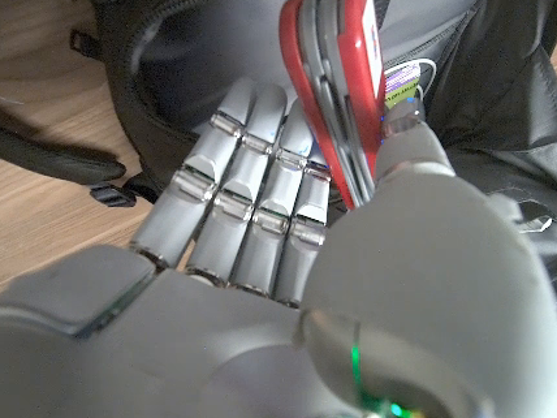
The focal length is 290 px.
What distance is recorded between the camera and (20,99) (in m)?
0.214

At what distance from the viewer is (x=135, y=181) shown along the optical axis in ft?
1.045

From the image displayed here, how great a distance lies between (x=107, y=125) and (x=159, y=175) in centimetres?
10.5

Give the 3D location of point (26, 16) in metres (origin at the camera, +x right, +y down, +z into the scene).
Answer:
(-0.156, -0.110, 0.182)

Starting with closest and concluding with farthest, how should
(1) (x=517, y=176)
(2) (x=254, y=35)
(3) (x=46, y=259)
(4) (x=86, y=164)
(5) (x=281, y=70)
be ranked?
(2) (x=254, y=35) < (5) (x=281, y=70) < (4) (x=86, y=164) < (1) (x=517, y=176) < (3) (x=46, y=259)

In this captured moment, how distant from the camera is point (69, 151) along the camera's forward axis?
263 mm

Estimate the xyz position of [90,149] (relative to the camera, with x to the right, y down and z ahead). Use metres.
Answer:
(-0.177, -0.051, 0.272)

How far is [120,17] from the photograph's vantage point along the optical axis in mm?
125

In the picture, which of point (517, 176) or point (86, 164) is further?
point (517, 176)

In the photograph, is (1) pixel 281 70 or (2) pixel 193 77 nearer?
(2) pixel 193 77

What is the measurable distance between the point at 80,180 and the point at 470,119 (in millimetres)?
404

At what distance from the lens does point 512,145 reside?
291mm

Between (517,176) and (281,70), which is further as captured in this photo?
(517,176)

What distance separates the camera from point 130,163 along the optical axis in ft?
1.006

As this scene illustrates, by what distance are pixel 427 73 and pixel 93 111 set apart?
1.090 ft

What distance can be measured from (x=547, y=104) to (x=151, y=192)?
39.3cm

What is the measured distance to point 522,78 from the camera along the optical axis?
270mm

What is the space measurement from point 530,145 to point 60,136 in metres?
0.425

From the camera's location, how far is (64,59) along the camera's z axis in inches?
8.21

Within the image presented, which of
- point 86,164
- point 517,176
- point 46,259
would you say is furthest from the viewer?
point 46,259

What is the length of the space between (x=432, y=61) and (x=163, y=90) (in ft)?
0.897

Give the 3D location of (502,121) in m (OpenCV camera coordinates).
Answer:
(0.224, -0.080, 0.296)

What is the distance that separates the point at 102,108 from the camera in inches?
9.78
